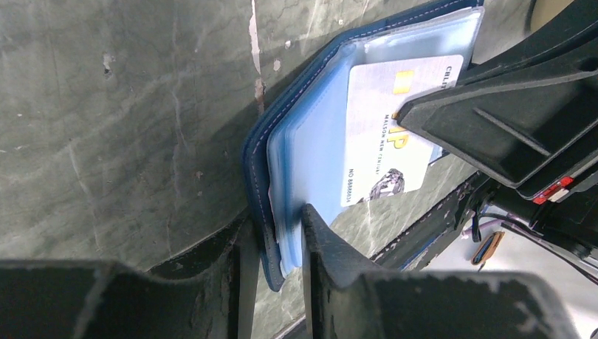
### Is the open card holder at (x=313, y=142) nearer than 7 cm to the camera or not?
no

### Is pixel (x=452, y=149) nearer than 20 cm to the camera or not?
yes

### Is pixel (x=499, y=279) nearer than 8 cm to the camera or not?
yes

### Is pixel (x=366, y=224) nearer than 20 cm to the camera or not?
no

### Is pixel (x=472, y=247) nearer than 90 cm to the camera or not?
yes

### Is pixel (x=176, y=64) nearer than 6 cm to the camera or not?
no

